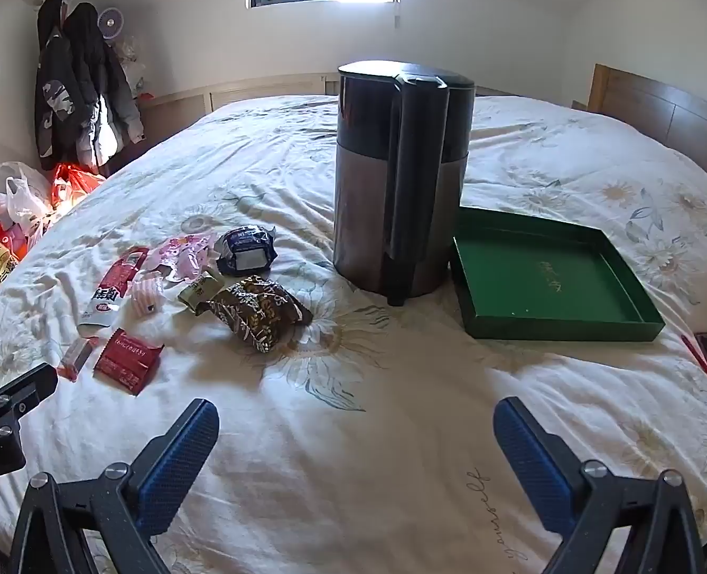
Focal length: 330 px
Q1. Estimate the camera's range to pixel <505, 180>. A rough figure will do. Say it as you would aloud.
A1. sixty-two centimetres

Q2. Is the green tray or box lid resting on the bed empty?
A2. Yes, it is empty.

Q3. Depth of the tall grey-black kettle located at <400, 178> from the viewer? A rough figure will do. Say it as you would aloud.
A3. twenty-two centimetres

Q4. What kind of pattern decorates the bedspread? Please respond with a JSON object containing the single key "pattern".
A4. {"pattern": "floral"}

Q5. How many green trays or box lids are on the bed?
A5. There is one green tray or box lid on the bed.

